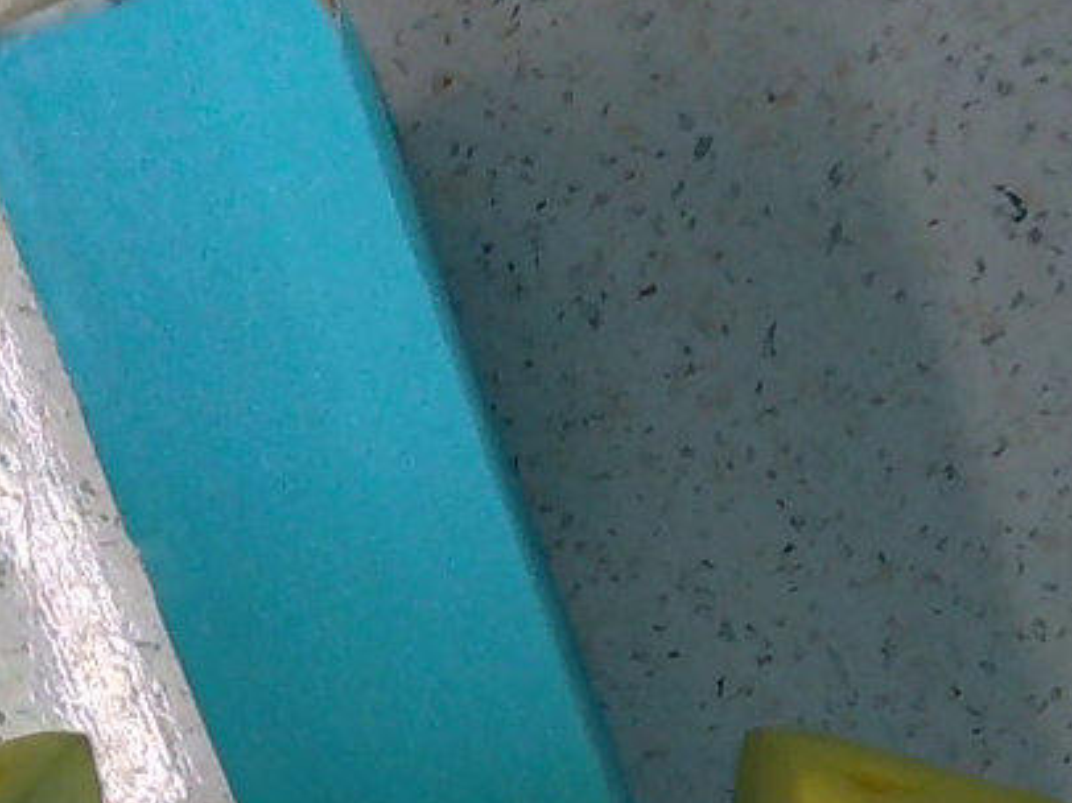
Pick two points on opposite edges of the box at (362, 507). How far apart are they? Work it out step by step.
Physical span ≈ 2.8 cm
Edge pixels: (155, 587), (500, 454)
Apparent span = √((500 − 155)² + (587 − 454)²) = 370 px
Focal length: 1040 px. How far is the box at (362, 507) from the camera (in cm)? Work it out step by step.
Depth = focal length × physical span ÷ apparent span = 1040 × 2.8 ÷ 370 = 7.9 cm
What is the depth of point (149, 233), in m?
0.08
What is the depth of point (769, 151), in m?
0.20
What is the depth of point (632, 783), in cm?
21.7
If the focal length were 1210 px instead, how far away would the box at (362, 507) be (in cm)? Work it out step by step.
Depth = focal length × physical span ÷ apparent span = 1210 × 2.8 ÷ 370 = 9.2 cm
